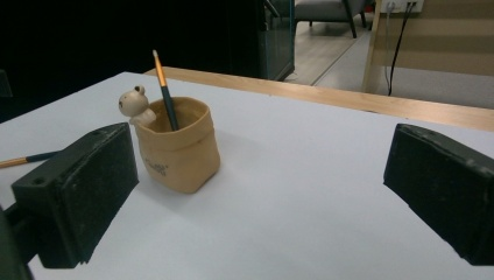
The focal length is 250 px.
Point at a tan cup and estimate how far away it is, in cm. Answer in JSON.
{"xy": [178, 153], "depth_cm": 23.0}
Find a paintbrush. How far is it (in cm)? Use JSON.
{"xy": [167, 98], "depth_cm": 26.8}
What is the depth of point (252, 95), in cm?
43.8
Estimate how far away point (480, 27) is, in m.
1.103
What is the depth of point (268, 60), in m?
1.720
